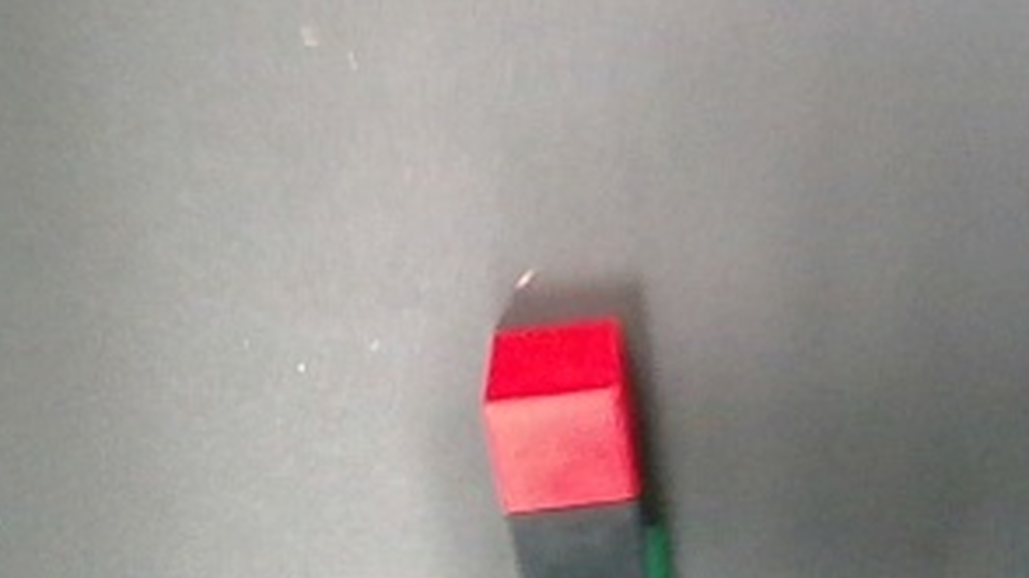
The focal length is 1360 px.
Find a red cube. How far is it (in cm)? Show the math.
Pixel: (558, 401)
Edge pixels: (546, 326), (570, 507)
Span in the image = √((570 − 546)² + (507 − 326)²) = 183 px
True span ≈ 4.7 cm
Distance = focal length × true span / span in the image = 1360 × 4.7 / 183 = 34.9 cm
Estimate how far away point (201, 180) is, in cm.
35.0
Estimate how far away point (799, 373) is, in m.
0.368
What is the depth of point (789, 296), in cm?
36.0
